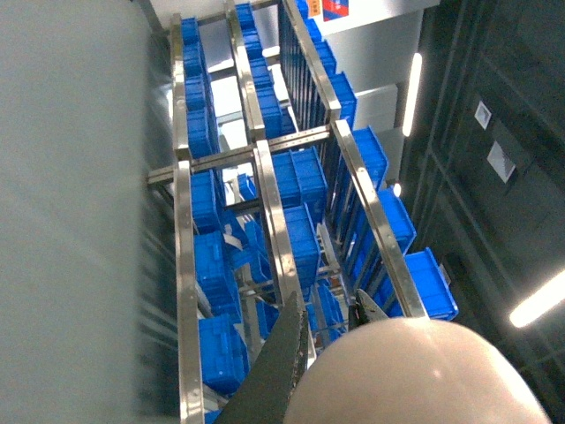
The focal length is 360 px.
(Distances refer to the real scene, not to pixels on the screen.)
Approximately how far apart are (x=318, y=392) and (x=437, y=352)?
25mm

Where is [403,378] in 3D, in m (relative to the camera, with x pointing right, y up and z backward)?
(0.021, -0.030, -0.068)

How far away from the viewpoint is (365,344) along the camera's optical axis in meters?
0.078

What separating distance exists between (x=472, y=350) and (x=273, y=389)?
4.1 centimetres

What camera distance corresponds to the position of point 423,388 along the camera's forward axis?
0.065 meters

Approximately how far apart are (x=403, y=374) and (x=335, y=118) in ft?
8.486

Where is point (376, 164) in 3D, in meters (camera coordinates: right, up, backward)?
(0.526, 0.349, -2.226)

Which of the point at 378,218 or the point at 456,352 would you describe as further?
the point at 378,218

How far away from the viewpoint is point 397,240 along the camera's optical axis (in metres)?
2.002

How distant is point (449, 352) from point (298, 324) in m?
0.036

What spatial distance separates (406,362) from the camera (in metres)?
0.071

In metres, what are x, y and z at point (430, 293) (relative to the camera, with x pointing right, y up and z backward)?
(0.691, -0.368, -1.779)

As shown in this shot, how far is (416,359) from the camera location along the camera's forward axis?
0.232 feet

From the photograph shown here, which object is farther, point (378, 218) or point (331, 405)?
point (378, 218)

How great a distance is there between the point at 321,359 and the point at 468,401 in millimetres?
30

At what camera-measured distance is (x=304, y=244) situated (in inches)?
78.68

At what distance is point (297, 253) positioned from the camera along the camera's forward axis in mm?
1972

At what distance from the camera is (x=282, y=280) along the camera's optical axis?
1.874 m

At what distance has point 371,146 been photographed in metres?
2.300

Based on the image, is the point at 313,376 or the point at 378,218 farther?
the point at 378,218
